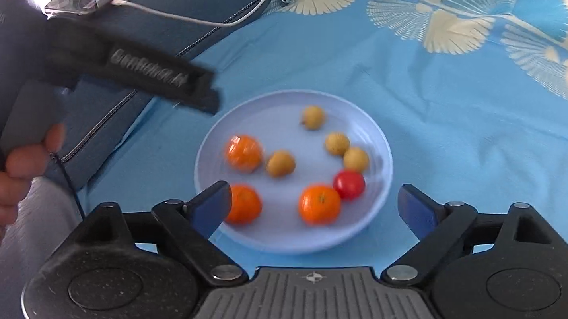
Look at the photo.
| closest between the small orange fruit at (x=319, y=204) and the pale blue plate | small orange fruit |
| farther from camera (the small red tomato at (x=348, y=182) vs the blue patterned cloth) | blue patterned cloth |
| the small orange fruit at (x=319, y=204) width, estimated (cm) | 3.7 |
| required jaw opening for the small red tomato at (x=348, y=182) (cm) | 2.8 |
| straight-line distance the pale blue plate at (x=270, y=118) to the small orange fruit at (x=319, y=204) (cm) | 13.3 |
